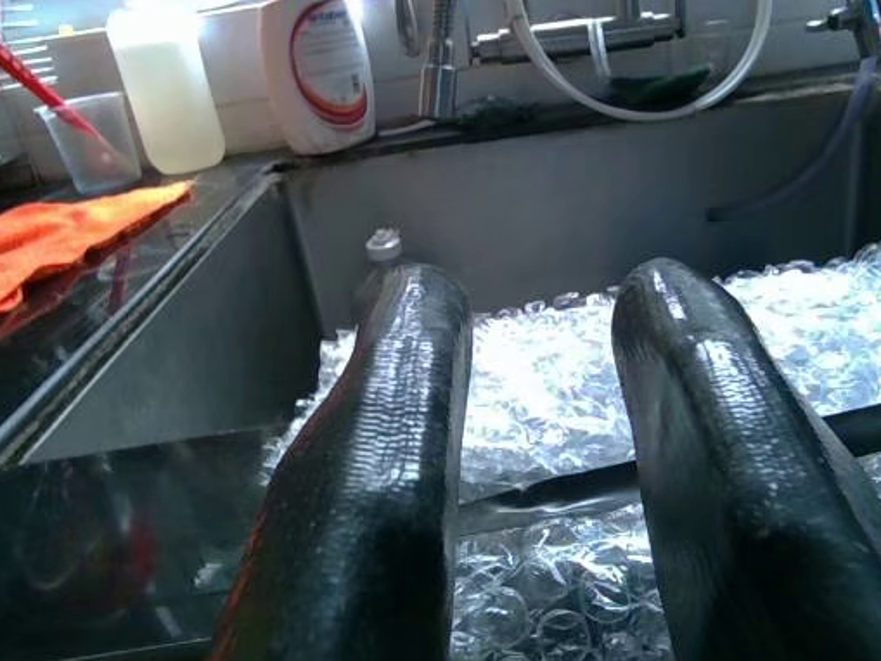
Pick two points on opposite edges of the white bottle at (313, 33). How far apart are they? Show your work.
Actual span: about 8.2 cm
Edge pixels: (261, 43), (358, 25)
Span in pixels = sqrt((358 - 261)^2 + (43 - 25)^2) = 99 px
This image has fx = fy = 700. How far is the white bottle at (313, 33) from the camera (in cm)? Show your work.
Distance from the camera = focal length * actual span / span in pixels = 700 * 8.2 / 99 = 58.0 cm
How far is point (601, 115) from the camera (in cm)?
60.1
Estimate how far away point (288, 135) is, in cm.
59.4
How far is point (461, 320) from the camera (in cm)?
9.1
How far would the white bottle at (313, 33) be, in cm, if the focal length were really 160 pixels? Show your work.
Distance from the camera = focal length * actual span / span in pixels = 160 * 8.2 / 99 = 13.3 cm
